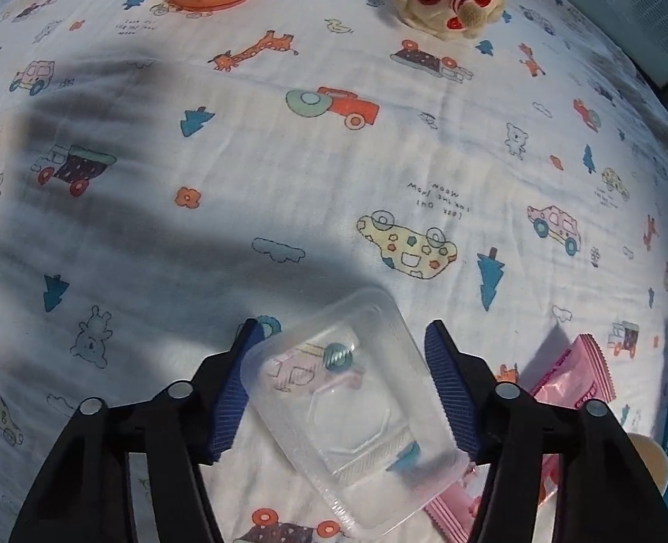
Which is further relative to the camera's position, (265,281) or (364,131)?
(364,131)

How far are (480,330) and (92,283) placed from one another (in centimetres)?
18.3

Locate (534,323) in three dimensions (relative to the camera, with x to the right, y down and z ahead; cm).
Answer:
(11.1, 3.1, 15.6)

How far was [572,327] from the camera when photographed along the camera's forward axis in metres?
0.161

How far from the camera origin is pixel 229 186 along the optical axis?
0.444 feet

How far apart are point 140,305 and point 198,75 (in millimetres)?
121

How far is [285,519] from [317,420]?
53mm

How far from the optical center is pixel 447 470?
0.131 m

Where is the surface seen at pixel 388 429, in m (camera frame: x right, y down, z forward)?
(0.023, 0.070, 0.131)

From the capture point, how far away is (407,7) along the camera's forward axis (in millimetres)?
161

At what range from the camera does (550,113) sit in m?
0.195

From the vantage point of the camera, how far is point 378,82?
0.162m

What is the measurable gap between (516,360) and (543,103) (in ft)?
0.655

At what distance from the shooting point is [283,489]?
11.7cm

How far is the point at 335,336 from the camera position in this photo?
0.438 feet

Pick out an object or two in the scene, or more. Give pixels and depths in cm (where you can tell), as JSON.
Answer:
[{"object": "pink wrapper", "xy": [572, 371], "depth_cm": 13.8}, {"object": "clear plastic tray", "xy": [351, 411]}]

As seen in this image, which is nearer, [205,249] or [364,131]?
[205,249]

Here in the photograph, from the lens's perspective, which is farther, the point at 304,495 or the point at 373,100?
the point at 373,100
